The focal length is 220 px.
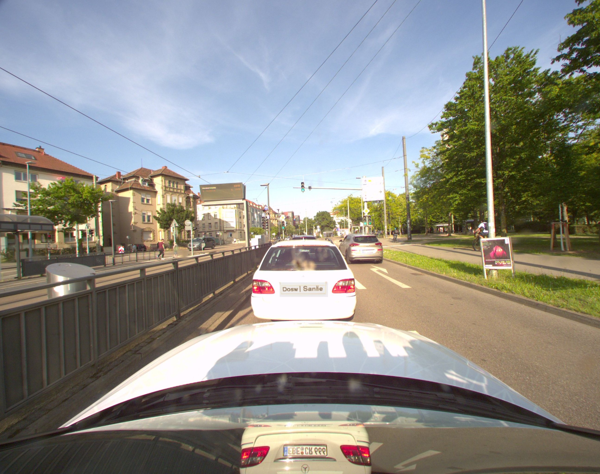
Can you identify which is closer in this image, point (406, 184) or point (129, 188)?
point (406, 184)

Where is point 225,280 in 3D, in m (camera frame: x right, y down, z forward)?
(-2.05, 1.17, 5.86)

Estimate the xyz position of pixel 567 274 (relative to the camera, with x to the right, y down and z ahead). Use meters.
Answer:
(7.34, 1.06, 6.24)

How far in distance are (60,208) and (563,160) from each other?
1791 inches

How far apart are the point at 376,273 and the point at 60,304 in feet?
32.8

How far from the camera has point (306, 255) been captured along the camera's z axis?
4210 millimetres

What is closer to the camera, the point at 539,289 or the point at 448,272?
the point at 539,289

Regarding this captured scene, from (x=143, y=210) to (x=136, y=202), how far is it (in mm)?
1883

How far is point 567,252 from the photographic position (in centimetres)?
1015

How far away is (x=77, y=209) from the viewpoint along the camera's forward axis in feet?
94.3

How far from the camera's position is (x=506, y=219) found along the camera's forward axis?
13845 millimetres

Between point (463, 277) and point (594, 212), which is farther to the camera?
point (594, 212)

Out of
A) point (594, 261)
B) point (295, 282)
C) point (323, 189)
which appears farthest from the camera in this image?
point (323, 189)

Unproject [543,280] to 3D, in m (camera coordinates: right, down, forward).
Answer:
(6.10, 1.13, 5.74)

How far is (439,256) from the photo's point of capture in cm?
1180

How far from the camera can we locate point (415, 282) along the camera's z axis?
23.4ft

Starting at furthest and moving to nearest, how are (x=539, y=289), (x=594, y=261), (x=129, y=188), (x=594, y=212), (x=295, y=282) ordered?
(x=129, y=188) > (x=594, y=212) > (x=594, y=261) > (x=539, y=289) > (x=295, y=282)

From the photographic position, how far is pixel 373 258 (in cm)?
1113

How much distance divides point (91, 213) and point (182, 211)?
45.7 ft

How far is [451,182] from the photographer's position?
1514 centimetres

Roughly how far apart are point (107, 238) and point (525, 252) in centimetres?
6163

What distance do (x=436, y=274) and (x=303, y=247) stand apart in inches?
255

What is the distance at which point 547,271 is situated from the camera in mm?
6732
